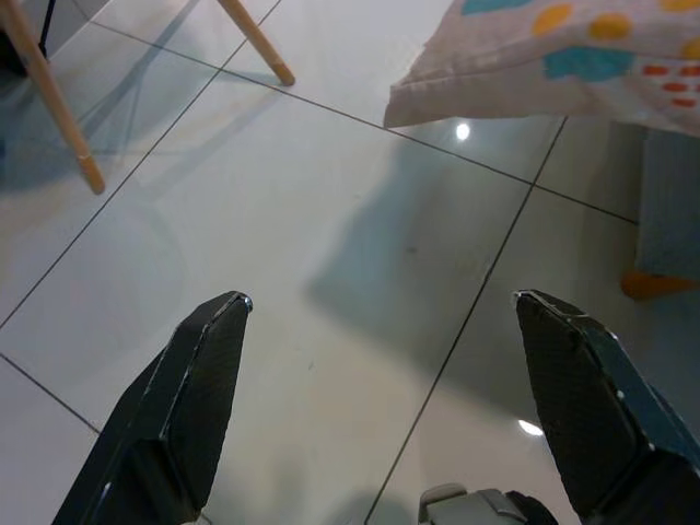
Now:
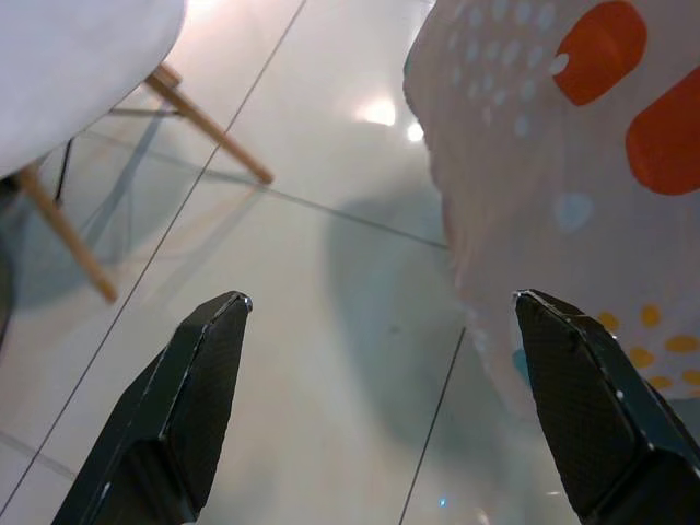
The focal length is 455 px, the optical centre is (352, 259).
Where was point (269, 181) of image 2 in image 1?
[290, 83]
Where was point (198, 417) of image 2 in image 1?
on the gripper
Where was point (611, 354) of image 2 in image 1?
on the gripper
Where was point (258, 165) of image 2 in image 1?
[280, 64]
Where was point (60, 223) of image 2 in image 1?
[43, 76]
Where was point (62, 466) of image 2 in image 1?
[14, 361]
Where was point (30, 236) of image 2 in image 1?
[26, 121]
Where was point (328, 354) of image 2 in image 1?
[329, 271]
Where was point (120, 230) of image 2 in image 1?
[121, 122]
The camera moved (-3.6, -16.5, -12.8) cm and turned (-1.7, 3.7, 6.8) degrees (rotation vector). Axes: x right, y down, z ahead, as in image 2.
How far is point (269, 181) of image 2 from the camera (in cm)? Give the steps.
Match in image 1: (290, 83)
Lens distortion: small
With the camera's turn undone = (290, 83) rotated by (1.7, -3.7, -6.8) degrees = (237, 76)
Shift in y = 76 - 181 = -105 px
Pixels from centre = 76 - 259 = -183 px
Depth = (focal length * move down - pixels from centre * move ahead) / shift = (455 * (-16.5) - (-183) * (-12.8)) / (-105) = (-7507.5 - 2342.4) / (-105) = -9849.9 / (-105) = 93.8 cm
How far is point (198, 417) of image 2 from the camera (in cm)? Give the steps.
Match in image 1: it moves with the camera, so can't triangulate
Estimated depth ≈ 7.8 cm
